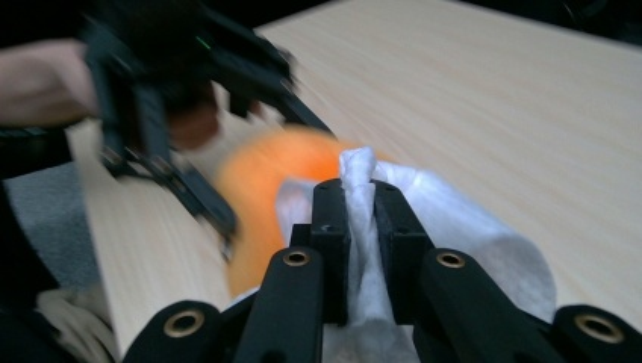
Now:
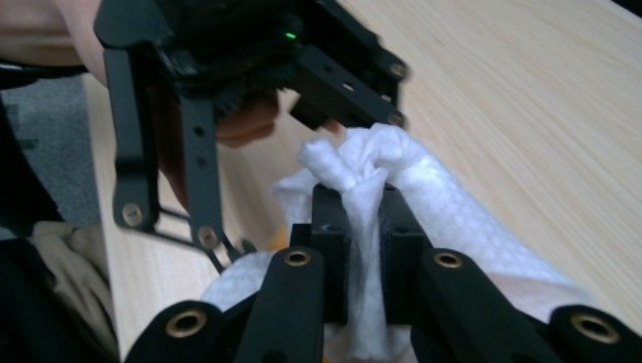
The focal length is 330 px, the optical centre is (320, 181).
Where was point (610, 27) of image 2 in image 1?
[500, 30]
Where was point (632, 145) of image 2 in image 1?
[532, 107]
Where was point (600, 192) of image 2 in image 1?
[512, 144]
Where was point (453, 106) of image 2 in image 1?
[382, 109]
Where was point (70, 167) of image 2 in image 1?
[71, 268]
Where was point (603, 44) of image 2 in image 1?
[496, 42]
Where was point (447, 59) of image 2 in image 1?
[372, 78]
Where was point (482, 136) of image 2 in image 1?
[408, 126]
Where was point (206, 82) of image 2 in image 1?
moved
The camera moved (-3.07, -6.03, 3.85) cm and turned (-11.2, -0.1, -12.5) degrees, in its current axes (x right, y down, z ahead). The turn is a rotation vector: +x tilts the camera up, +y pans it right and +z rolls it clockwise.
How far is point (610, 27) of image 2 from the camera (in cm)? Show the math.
Same point in image 1: (500, 30)
Lens distortion: small
Corrected for the turn = (500, 30) rotated by (11.2, 0.1, 12.5) degrees = (559, -6)
Disparity in x = 559 - 610 = -51 px
Pixels from centre = 559 - 320 = 239 px
Depth = (focal length · move right - pixels from centre · move ahead) / disparity = (330 · (-3.07) - 239 · 3.85) / (-51) = (-1013.1 - 920.15) / (-51) = -1933.25 / (-51) = 37.9 cm
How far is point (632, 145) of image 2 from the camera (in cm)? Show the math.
Same point in image 1: (532, 107)
Lens distortion: small
Corrected for the turn = (532, 107) rotated by (11.2, 0.1, 12.5) degrees = (563, 88)
Disparity in x = 563 - 632 = -69 px
Pixels from centre = 563 - 320 = 243 px
Depth = (focal length · move right - pixels from centre · move ahead) / disparity = (330 · (-3.07) - 243 · 3.85) / (-69) = (-1013.1 - 935.55) / (-69) = -1948.65 / (-69) = 28.2 cm
